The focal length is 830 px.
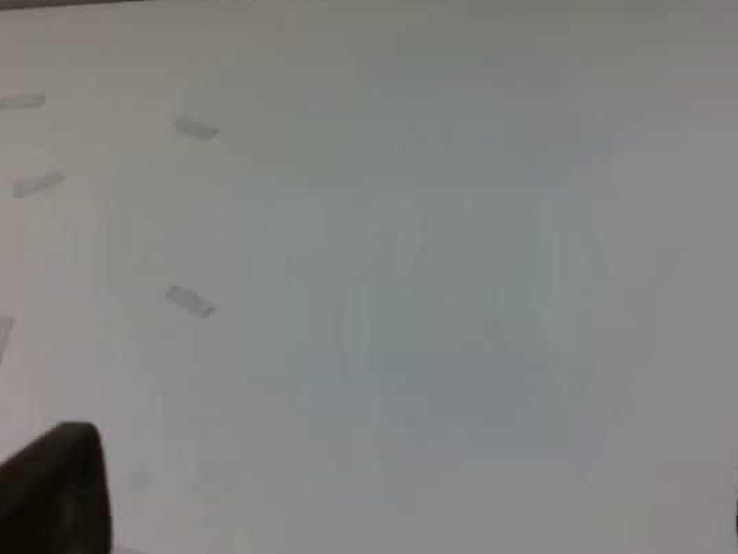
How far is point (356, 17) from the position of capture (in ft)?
2.13

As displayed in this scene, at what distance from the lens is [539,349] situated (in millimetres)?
442

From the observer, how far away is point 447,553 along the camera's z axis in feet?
1.24

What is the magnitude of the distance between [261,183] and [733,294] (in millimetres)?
290

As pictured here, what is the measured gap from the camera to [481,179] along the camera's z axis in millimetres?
527

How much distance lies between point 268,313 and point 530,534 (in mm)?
185

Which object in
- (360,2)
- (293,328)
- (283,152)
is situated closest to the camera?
(293,328)

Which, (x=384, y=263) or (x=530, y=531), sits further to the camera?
(x=384, y=263)

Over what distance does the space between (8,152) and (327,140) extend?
21.3 cm

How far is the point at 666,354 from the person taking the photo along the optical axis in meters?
0.43

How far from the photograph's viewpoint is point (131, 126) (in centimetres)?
58.0

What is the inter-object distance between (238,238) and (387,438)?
16.4 centimetres

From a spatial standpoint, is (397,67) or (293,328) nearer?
(293,328)

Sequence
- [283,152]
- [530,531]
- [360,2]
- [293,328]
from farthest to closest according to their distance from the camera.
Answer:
[360,2] → [283,152] → [293,328] → [530,531]

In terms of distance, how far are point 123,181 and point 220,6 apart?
8.04 inches

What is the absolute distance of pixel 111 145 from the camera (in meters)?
0.57

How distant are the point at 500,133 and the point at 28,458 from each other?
48.8 centimetres

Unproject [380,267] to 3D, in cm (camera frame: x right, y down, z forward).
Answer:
(0.7, -0.6, 48.6)

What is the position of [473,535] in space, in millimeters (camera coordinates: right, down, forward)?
(48, 117, 381)

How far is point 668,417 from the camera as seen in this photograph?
0.41 meters

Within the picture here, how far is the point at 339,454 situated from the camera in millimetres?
412

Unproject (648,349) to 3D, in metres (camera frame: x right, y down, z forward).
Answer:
(0.148, 0.038, 0.437)

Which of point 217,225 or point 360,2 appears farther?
point 360,2
